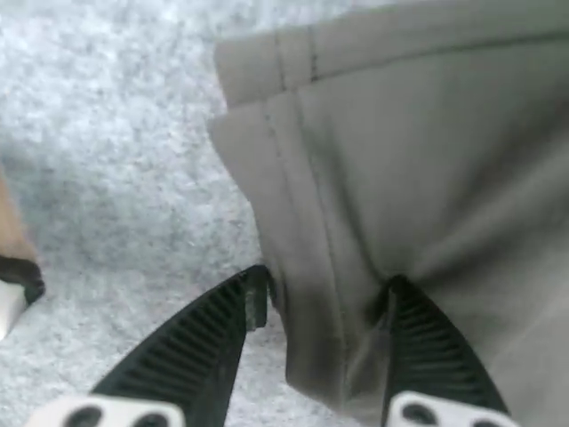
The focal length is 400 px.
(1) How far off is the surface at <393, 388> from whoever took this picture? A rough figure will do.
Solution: Somewhere near 3 in.
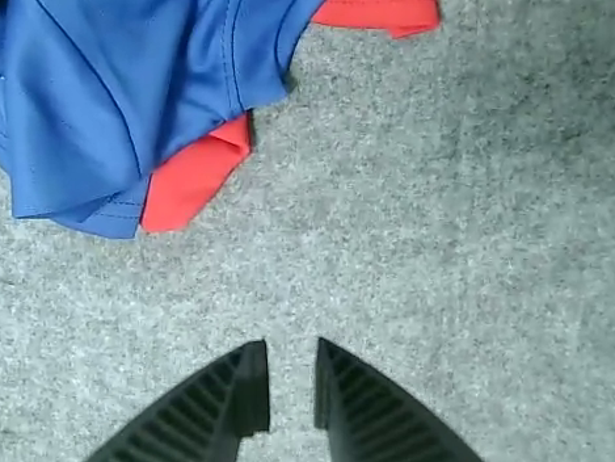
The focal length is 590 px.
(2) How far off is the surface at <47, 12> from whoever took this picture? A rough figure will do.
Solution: Somewhere near 8 in.
